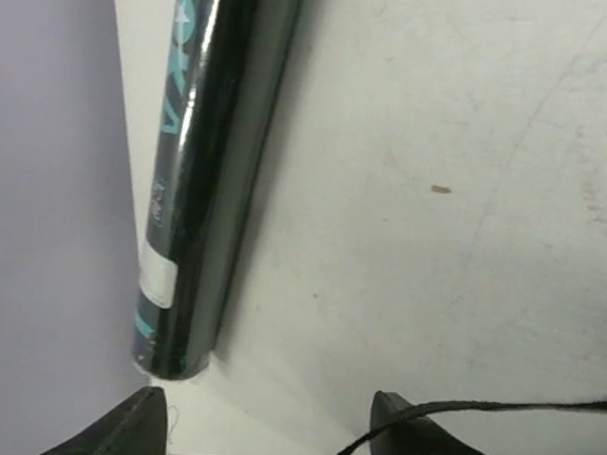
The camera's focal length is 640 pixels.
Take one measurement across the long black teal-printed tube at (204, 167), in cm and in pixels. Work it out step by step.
Actual size ≈ 6.2 cm
Endpoints: (156, 155), (253, 180)
Apparent size = √((253 − 156)² + (180 − 155)²) = 100 px
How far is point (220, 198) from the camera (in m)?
0.41
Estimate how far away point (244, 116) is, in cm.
37.0
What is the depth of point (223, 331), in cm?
51.4
